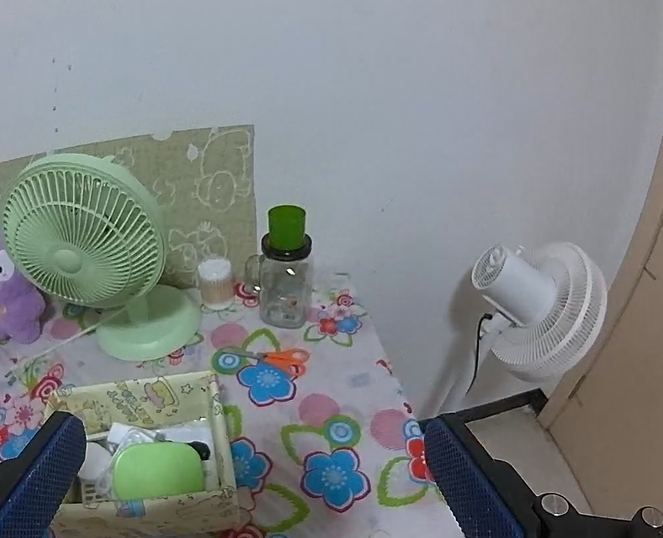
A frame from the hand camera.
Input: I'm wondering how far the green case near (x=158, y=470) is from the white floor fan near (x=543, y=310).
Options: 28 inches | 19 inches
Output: 28 inches
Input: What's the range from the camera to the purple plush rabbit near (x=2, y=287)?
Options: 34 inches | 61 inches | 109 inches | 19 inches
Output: 19 inches
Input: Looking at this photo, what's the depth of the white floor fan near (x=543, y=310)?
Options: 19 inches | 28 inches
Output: 28 inches
